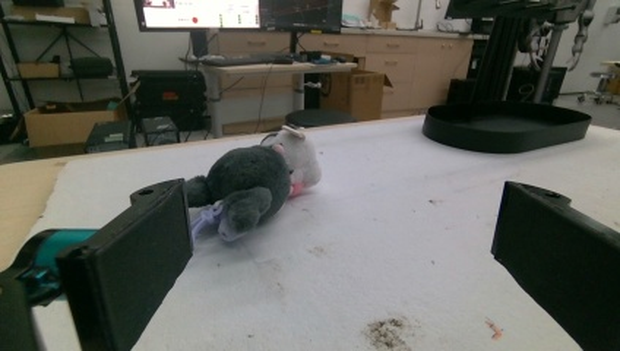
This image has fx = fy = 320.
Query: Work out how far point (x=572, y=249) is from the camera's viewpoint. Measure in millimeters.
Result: 68
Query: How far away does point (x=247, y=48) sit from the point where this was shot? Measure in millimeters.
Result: 2351
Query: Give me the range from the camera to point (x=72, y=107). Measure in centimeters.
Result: 219.5
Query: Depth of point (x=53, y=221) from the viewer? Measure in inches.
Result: 9.6
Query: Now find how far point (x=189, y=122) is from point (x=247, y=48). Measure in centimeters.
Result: 71.6
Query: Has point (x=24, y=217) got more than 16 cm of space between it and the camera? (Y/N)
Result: Y.
